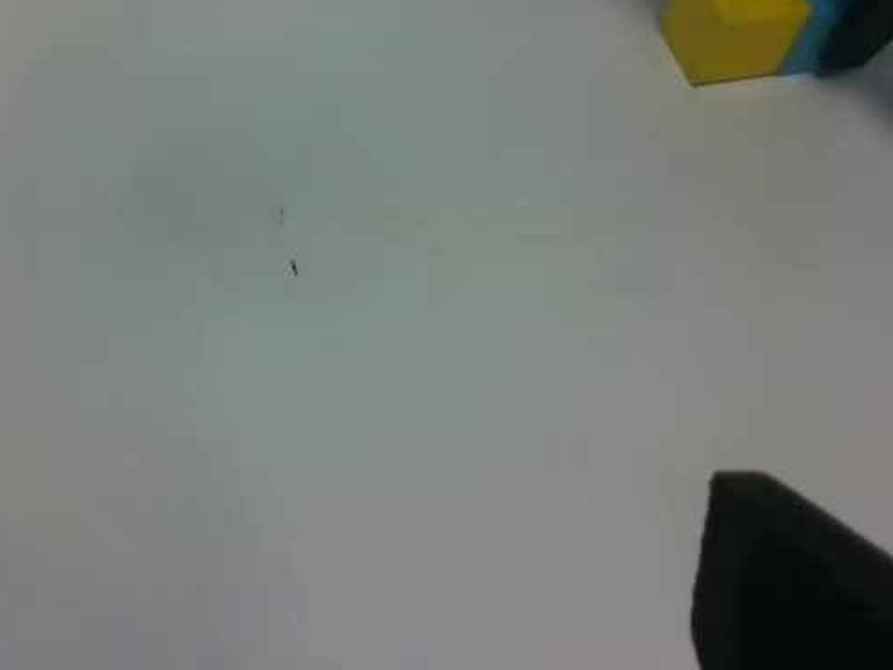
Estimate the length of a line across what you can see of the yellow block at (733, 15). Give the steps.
True span ≈ 5.9 cm
Opposite edges: (661, 26), (806, 5)
Span in pixels = √((806 − 661)² + (26 − 5)²) = 147 px
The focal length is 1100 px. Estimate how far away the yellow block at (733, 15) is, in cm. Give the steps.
Depth = focal length × true span / span in pixels = 1100 × 5.9 / 147 = 44.1 cm
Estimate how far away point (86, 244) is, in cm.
40.9
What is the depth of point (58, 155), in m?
0.433
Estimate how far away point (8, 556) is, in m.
0.342
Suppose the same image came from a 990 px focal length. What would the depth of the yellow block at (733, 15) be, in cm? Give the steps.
Depth = focal length × true span / span in pixels = 990 × 5.9 / 147 = 39.7 cm
